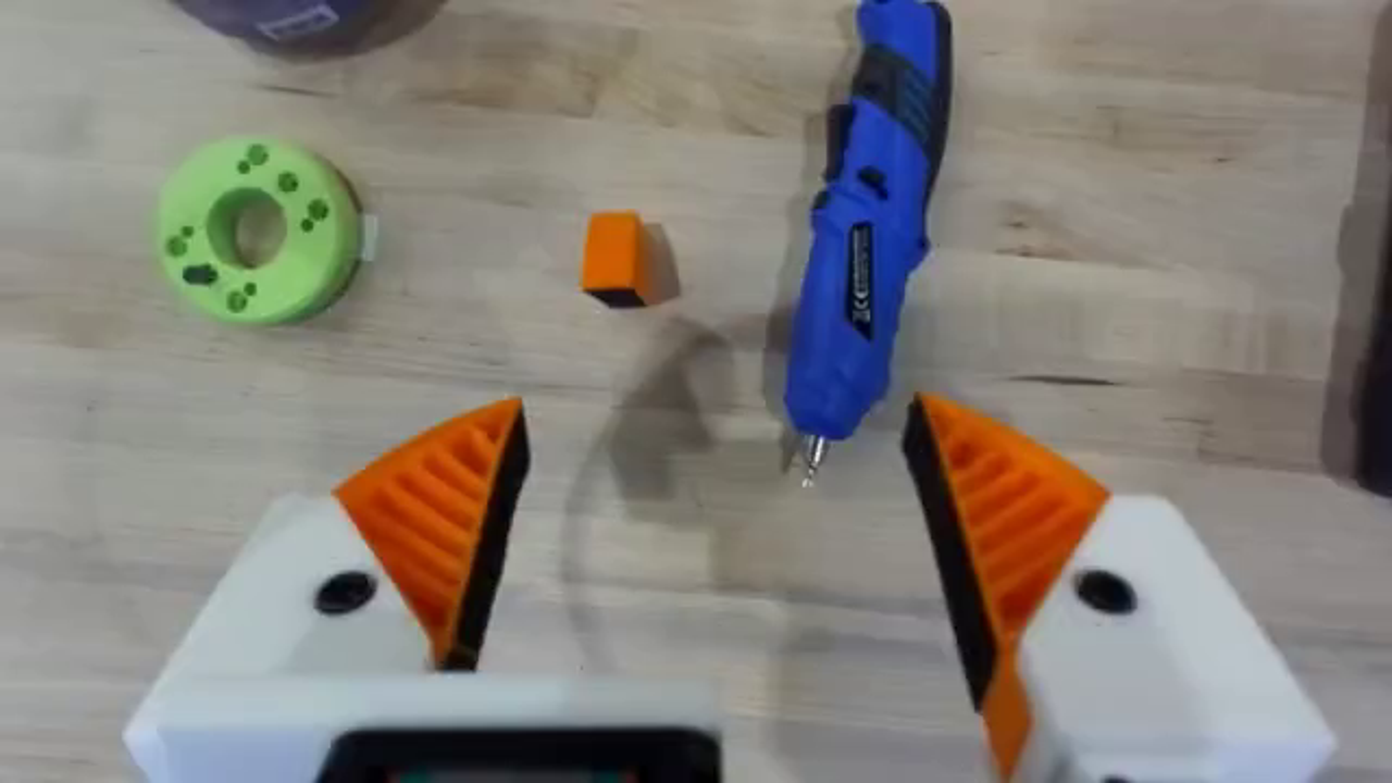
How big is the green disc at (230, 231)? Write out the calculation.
True size ≈ 9.0 cm
Opposite edges: (159, 231), (359, 231)
Size in pixels = 359 − 159 = 200 px
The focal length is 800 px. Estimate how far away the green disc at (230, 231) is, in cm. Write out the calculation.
Depth = focal length × true size / size in pixels = 800 × 9.0 / 200 = 36.0 cm
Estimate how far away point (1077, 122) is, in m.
0.388
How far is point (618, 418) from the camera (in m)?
0.391
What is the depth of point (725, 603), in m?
0.392
